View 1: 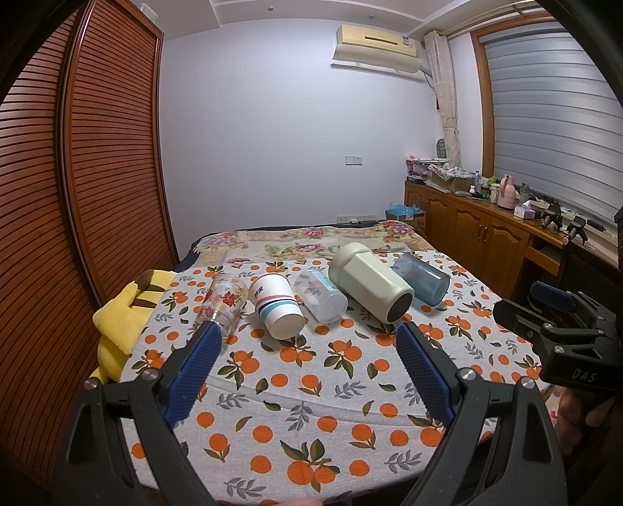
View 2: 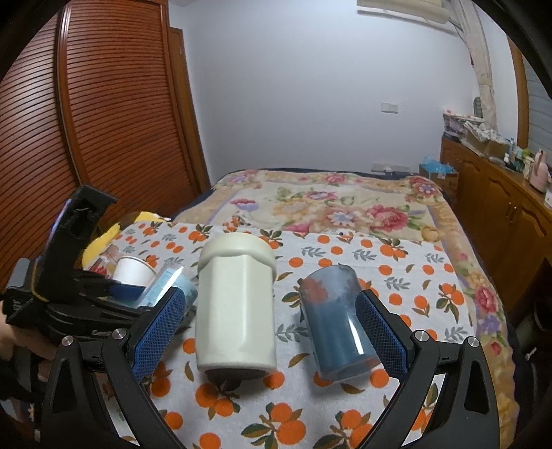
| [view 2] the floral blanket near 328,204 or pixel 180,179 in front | floral blanket near 328,204 |
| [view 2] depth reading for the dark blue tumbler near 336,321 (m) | 0.16 |
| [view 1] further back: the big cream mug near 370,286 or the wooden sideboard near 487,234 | wooden sideboard |
